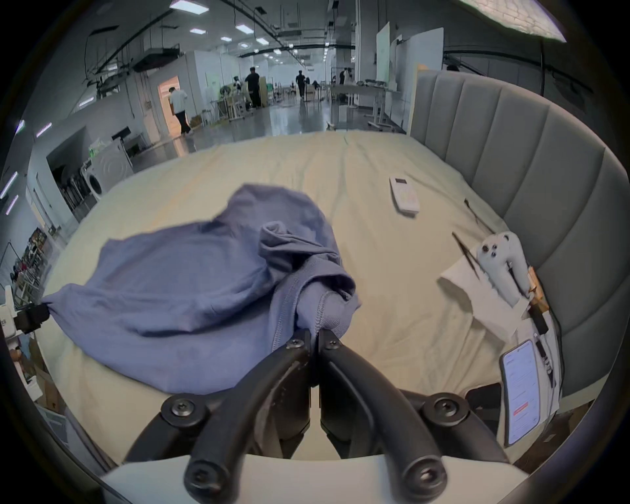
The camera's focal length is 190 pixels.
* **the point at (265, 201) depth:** 33 centimeters
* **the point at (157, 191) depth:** 50 centimeters
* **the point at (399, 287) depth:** 24 centimeters
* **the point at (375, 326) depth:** 21 centimeters
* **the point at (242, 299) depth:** 21 centimeters
